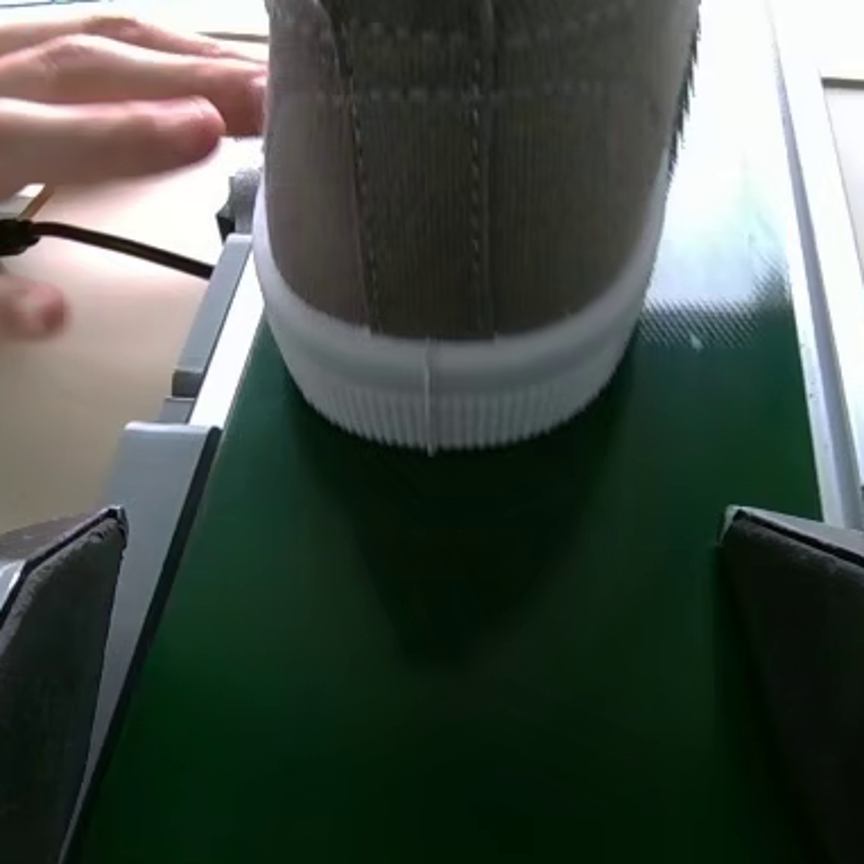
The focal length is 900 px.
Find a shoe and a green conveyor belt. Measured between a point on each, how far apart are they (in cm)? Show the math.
Shoe: at (476, 107), depth ≈ 7.6 cm
Green conveyor belt: at (446, 713), depth ≈ 9.6 cm
Offset in the image plane ≈ 5.7 cm
Depth offset = 9.6 − 7.6 = 2.0 cm
Straight-line distance = √(offset in the image plane² + depth offset²) = √(5.7² + 2.0²) = 6.0 cm
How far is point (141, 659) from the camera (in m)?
0.10
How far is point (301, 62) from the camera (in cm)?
8.0
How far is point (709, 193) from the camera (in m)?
0.14
